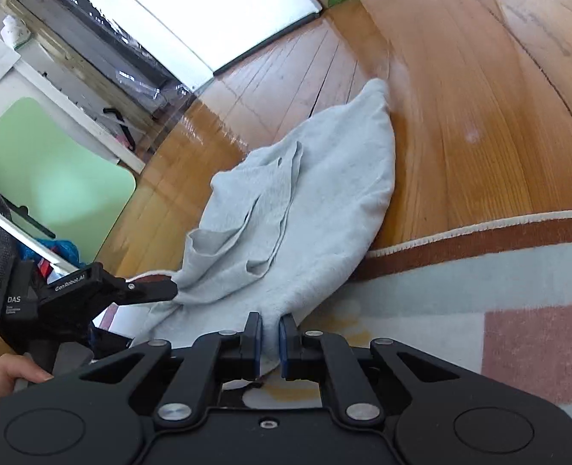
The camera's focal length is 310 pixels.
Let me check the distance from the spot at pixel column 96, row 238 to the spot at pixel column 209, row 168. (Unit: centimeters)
54.6 cm.
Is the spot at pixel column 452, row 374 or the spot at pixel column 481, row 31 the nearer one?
The spot at pixel column 452, row 374.
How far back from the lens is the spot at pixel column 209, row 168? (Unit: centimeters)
63.4 cm.
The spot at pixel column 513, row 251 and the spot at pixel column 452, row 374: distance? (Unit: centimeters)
15.8 cm.
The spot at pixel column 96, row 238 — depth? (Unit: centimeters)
90.4 cm.
